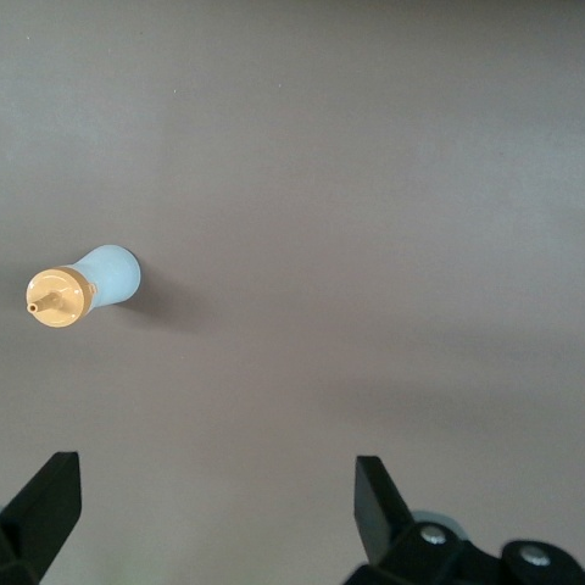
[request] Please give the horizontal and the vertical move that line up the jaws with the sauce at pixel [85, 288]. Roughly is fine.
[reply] left by 136 millimetres, then up by 35 millimetres
